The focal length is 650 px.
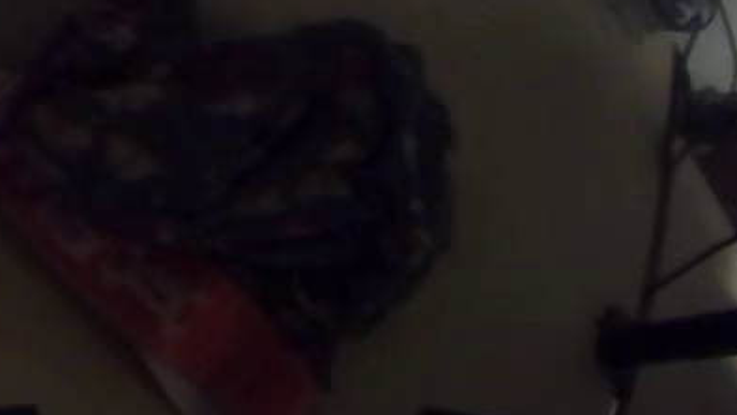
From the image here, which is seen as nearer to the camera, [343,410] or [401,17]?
[343,410]

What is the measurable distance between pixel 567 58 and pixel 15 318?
0.420 meters

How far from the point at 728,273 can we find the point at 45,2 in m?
0.617

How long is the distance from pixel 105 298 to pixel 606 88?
1.406 feet

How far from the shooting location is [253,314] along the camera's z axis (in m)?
0.238

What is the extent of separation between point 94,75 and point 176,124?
35 millimetres

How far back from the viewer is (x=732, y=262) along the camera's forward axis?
585 millimetres

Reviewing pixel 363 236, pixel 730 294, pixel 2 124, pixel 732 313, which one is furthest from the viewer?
pixel 730 294

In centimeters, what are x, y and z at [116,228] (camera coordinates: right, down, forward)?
(-8.8, 0.7, 21.4)

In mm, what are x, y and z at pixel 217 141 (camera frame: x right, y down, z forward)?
(-56, -25, 236)

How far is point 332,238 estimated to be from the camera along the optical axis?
0.248 metres

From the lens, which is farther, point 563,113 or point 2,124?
point 563,113

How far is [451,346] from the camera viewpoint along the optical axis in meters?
0.330

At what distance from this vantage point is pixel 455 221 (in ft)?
1.163

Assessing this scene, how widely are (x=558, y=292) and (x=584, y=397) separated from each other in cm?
7.0

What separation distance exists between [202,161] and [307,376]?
0.303 feet

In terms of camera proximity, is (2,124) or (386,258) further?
(386,258)

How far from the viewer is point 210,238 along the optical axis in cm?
22.6

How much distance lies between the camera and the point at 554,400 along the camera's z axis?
0.368 m

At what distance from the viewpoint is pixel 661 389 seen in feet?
1.464

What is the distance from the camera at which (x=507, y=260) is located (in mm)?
372

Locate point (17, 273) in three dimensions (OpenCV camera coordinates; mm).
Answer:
(-131, 24, 216)

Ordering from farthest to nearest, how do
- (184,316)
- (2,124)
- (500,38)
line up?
(500,38) > (184,316) > (2,124)
